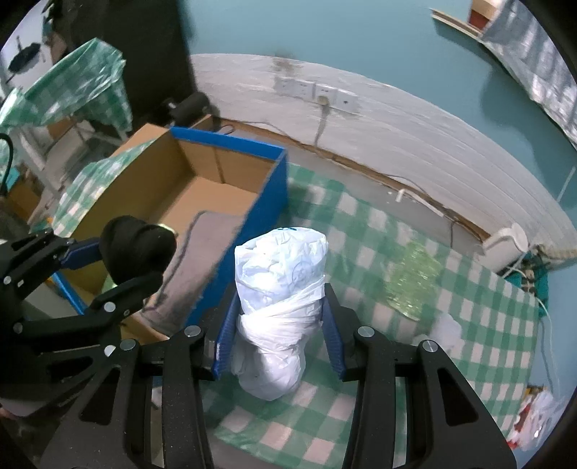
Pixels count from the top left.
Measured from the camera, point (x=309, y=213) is 34.2 cm away.
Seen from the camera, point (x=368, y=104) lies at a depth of 64.0 cm.
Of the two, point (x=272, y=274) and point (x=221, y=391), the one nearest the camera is point (x=272, y=274).
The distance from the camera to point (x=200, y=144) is 33.1 cm.
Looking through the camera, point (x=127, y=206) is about 30.1 cm away.
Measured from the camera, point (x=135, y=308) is 10.7 cm away.
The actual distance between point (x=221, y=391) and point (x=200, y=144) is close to 36.2 cm.
